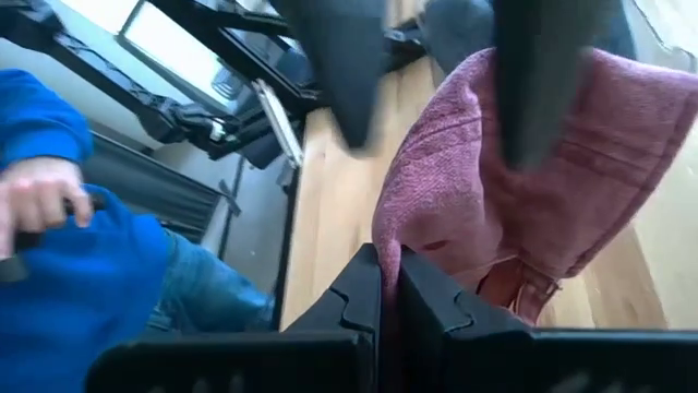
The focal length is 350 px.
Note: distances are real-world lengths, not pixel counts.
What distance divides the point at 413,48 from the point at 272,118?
25.7 cm

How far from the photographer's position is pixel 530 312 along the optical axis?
0.470 ft

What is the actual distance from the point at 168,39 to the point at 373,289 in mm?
1942

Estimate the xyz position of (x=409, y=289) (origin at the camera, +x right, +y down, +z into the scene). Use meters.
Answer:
(0.012, 0.020, 0.078)

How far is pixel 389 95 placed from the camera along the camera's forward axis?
21.06 inches

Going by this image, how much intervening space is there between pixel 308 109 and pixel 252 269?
1.547 meters

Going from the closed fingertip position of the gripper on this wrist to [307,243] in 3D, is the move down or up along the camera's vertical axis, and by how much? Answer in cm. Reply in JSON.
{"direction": "down", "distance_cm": 4.8}

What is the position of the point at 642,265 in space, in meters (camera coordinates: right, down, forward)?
(0.226, 0.053, 0.273)

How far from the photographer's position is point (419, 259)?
9.2cm

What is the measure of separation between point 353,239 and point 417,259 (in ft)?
1.232

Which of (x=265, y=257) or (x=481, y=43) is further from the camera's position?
(x=265, y=257)

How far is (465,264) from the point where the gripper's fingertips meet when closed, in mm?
40

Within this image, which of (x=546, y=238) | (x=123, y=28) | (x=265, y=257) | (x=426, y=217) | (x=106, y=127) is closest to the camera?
(x=426, y=217)

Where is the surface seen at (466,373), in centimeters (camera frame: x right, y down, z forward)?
(1.6, 2.5, 5.1)

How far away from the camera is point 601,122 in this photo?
0.113 meters

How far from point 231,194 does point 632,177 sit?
255.8 cm

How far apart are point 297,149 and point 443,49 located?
0.324 m

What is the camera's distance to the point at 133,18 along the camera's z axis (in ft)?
4.999

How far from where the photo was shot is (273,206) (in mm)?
2118

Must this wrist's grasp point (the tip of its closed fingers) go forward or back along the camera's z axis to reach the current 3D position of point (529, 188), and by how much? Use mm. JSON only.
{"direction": "forward", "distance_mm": 24}

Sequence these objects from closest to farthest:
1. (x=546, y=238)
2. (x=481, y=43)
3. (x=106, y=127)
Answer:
(x=546, y=238) → (x=481, y=43) → (x=106, y=127)

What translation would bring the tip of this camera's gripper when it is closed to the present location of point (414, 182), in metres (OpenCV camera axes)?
(0.007, -0.023, -0.005)

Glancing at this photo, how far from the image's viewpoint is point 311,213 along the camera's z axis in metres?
0.537

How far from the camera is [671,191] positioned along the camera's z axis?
28.1 cm

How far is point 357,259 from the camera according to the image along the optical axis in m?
0.092

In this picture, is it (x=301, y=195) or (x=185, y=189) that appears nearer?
(x=301, y=195)

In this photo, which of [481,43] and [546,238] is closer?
[546,238]
